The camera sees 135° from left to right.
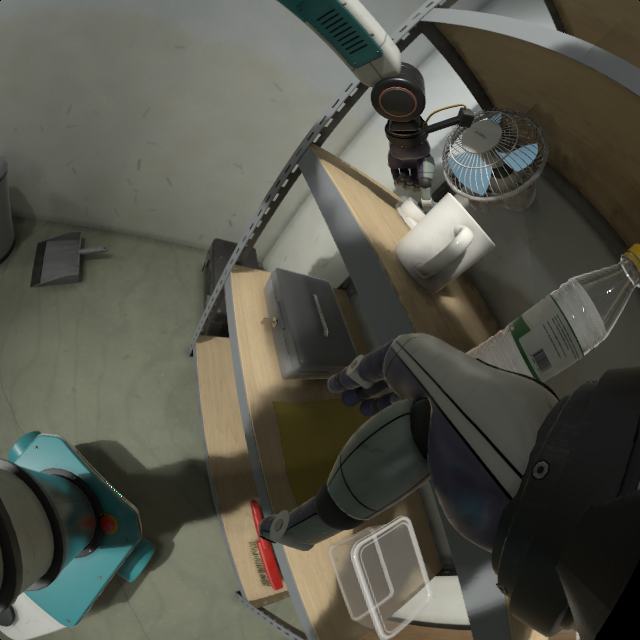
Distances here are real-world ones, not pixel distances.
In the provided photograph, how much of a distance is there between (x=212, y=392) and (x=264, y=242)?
818 millimetres

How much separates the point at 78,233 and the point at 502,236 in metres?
1.454

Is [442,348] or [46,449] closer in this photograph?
[442,348]

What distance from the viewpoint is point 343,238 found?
31.0cm

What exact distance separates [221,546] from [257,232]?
35.07 inches

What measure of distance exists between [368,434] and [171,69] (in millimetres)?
1062

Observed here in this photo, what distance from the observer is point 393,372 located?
0.352 feet

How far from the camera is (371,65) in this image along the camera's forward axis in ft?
0.689

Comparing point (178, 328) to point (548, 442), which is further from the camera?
point (178, 328)

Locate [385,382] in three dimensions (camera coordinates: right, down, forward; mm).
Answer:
(45, 43, 178)

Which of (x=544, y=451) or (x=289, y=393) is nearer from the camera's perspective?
(x=544, y=451)

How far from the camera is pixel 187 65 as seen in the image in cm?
52.0

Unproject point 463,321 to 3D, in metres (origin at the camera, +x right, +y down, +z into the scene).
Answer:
(0.191, 0.002, 0.329)

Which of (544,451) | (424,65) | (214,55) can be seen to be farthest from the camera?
(424,65)

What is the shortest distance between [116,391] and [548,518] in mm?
949

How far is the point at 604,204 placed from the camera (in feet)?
0.868

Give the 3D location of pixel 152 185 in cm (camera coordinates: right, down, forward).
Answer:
(-67.1, -53.8, 85.3)

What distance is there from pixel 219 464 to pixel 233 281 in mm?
509

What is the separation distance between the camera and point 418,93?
227 millimetres

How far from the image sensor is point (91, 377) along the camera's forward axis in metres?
0.629

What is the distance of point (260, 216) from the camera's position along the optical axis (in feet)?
1.690

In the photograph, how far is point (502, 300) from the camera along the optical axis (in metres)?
0.492

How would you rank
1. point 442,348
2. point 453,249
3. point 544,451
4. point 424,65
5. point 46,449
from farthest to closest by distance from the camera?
point 424,65 → point 46,449 → point 453,249 → point 442,348 → point 544,451
